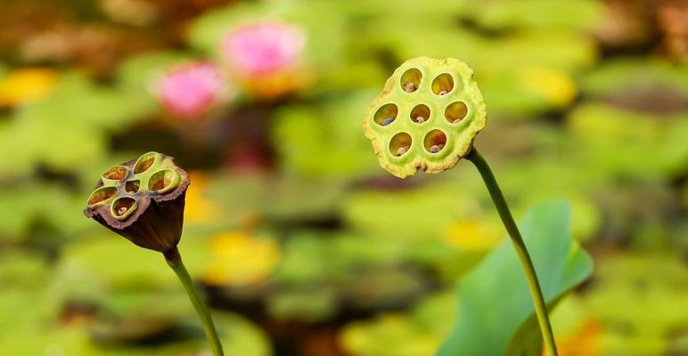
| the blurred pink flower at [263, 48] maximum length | 0.1 m |
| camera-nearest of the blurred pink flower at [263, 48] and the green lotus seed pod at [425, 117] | the green lotus seed pod |
